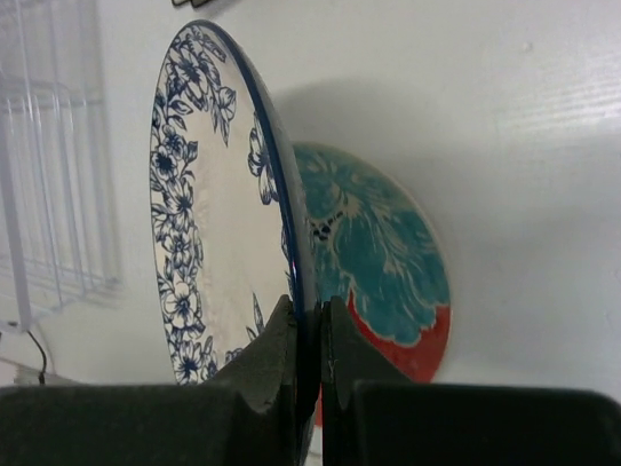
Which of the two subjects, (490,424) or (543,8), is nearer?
(490,424)

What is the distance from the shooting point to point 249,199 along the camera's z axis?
0.645ft

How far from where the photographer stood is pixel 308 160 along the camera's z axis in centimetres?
30.5

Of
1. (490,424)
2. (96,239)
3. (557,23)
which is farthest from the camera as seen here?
(96,239)

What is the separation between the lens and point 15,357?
665mm

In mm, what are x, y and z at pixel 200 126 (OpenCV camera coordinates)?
(-53, -52, 219)

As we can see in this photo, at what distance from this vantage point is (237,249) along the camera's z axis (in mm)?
212

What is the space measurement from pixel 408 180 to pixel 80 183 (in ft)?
1.239

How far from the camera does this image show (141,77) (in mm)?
415

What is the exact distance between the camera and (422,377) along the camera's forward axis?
294 millimetres

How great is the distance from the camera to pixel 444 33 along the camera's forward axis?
26.8 cm

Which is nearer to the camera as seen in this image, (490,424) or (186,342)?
(490,424)

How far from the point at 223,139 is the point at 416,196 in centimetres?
14.2

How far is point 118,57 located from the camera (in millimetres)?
428

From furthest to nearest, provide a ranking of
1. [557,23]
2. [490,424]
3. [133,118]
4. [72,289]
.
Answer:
[72,289], [133,118], [557,23], [490,424]

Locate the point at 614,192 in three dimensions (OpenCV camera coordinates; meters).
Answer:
(0.161, -0.021, 0.235)

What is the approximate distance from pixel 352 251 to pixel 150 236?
0.230 meters

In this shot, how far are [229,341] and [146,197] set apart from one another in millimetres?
259

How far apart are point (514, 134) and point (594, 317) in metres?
0.113

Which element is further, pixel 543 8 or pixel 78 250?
pixel 78 250

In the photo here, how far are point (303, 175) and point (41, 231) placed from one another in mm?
414

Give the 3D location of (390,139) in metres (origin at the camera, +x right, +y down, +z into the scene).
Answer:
(0.053, -0.062, 0.297)

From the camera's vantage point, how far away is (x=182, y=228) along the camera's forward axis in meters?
0.251
